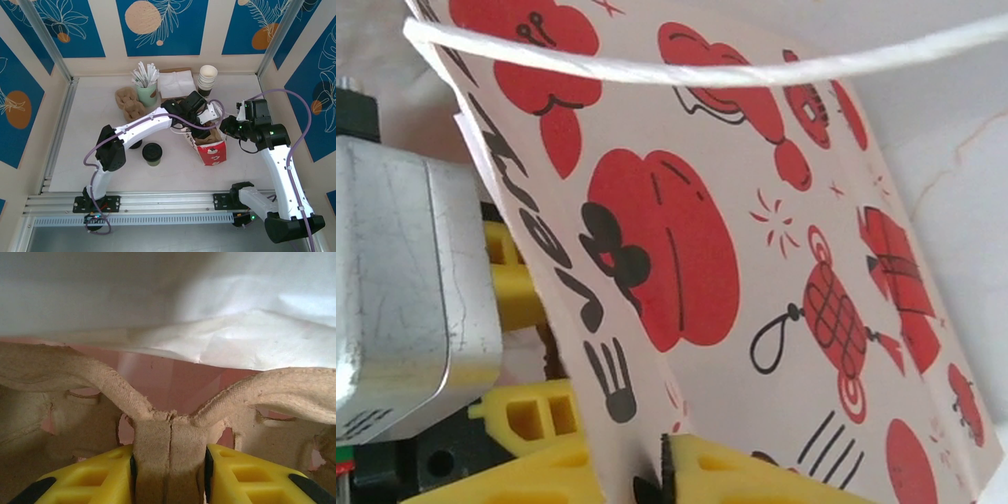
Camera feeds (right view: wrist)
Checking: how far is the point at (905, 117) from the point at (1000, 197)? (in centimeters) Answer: approximately 6.4 centimeters
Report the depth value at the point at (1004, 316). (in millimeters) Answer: approximately 281 millimeters
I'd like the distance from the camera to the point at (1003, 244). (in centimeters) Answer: approximately 28.4 centimeters
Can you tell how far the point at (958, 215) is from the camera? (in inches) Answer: approximately 11.6 inches
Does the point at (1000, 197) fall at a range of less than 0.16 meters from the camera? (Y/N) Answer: N
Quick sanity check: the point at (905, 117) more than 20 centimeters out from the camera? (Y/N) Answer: Y
